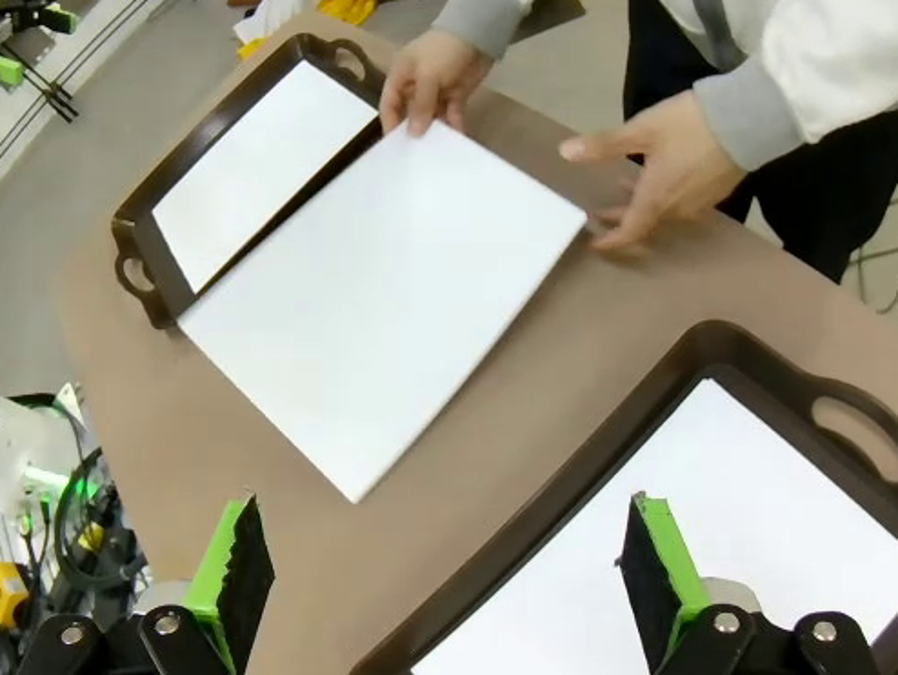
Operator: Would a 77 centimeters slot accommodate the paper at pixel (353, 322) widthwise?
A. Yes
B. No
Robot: A.
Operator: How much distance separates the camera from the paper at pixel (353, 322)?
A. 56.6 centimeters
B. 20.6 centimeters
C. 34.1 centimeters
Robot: A.
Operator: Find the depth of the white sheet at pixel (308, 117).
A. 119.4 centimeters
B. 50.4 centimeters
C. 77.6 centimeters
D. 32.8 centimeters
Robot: C.
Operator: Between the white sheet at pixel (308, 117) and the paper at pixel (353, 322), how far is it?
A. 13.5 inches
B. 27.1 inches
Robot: A.
